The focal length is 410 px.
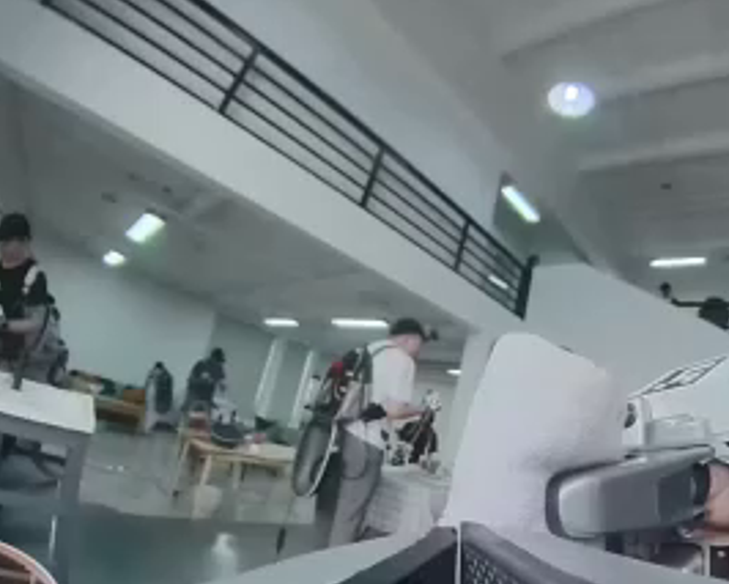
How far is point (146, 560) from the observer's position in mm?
2048

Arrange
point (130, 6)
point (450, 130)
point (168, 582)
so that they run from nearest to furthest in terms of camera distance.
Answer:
point (168, 582)
point (130, 6)
point (450, 130)

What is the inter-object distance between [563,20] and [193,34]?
4.29 meters

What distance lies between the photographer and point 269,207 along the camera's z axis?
3.46 metres

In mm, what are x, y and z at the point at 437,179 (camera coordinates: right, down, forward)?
(913, -1471, 5201)

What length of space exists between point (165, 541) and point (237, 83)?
3.61 meters

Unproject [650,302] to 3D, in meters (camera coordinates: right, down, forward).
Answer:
(3.803, 0.106, 4.675)

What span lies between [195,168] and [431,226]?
2892mm

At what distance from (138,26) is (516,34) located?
14.668 ft

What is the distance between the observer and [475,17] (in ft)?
15.85

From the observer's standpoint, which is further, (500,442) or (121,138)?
(121,138)

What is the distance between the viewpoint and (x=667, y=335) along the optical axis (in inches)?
170.85

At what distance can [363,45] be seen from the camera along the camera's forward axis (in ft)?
14.31

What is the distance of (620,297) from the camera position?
5050 millimetres

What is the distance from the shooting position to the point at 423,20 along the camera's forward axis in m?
4.73

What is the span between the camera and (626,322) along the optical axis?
15.879 feet

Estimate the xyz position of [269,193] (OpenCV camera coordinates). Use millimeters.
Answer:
(-802, -827, 3457)

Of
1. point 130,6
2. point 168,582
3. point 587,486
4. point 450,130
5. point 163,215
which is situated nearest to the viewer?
point 587,486

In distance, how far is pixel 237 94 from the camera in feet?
11.39

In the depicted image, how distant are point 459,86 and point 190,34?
3.45m

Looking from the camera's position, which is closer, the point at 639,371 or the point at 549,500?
the point at 549,500

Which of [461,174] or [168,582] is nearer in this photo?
[168,582]

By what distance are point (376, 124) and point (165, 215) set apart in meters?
2.49
